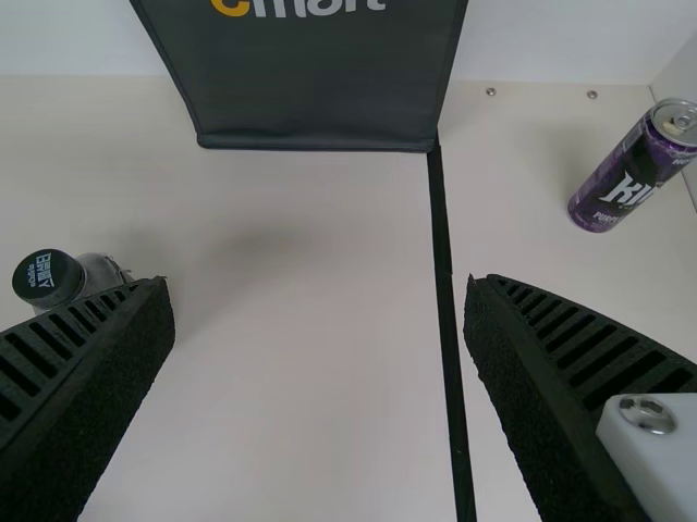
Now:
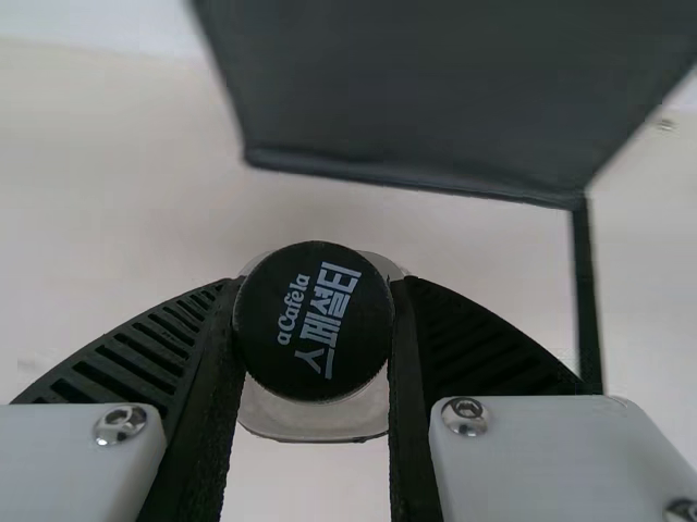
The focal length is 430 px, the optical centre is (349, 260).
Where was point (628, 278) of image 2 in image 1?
[469, 192]
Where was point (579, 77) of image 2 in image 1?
[397, 62]
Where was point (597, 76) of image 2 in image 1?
[406, 61]
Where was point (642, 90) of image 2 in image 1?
[435, 67]
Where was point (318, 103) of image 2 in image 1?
[247, 96]
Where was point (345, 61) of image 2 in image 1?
[258, 67]
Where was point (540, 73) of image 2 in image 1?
[374, 62]
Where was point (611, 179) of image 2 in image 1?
[458, 131]
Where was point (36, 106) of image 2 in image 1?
[45, 122]
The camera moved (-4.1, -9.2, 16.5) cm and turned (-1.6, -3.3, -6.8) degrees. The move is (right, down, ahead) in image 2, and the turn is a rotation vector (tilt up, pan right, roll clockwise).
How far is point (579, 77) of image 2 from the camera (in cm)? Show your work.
Same point in image 1: (397, 62)
Lens distortion: small
Without the rotation = (397, 62) rotated by (1.6, 3.3, 6.8) degrees = (447, 54)
Shift in x = 447 - 579 = -132 px
Pixels from centre = 447 - 349 = 98 px
Depth = (focal length × move right - pixels from centre × move ahead) / shift = (430 × (-4.1) - 98 × 16.5) / (-132) = (-1763 - 1617) / (-132) = -3380 / (-132) = 25.6 cm
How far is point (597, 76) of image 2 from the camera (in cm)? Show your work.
Same point in image 1: (406, 61)
Lens distortion: small
Without the rotation = (406, 61) rotated by (1.6, 3.3, 6.8) degrees = (457, 54)
Shift in x = 457 - 597 = -140 px
Pixels from centre = 457 - 349 = 108 px
Depth = (focal length × move right - pixels from centre × move ahead) / shift = (430 × (-4.1) - 108 × 16.5) / (-140) = (-1763 - 1782) / (-140) = -3545 / (-140) = 25.3 cm
